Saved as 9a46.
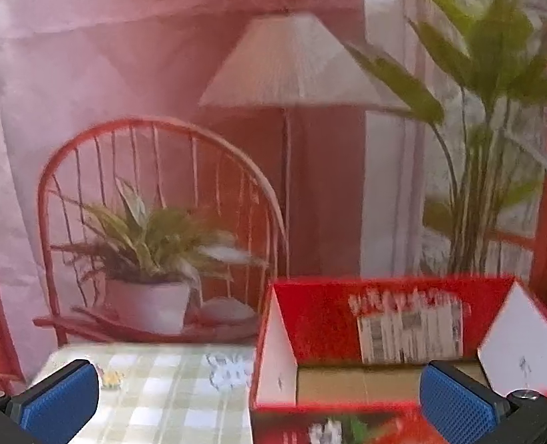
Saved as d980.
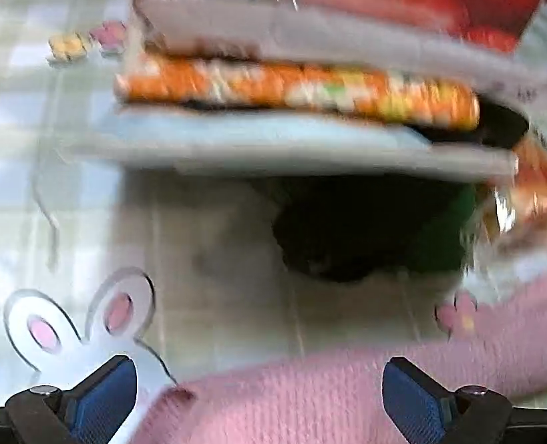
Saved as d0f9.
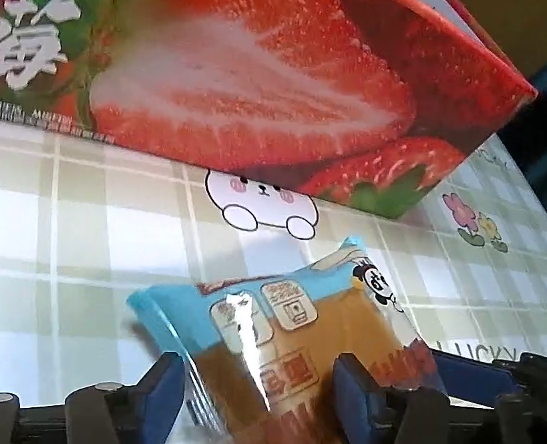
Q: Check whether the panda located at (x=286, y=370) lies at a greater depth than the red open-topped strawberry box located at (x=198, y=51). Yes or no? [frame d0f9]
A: No.
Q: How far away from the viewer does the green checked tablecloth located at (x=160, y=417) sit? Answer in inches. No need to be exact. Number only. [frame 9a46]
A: 22
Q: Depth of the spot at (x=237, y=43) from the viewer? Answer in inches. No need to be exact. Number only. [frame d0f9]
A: 8
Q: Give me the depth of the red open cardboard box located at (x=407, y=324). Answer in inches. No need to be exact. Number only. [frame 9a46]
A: 23
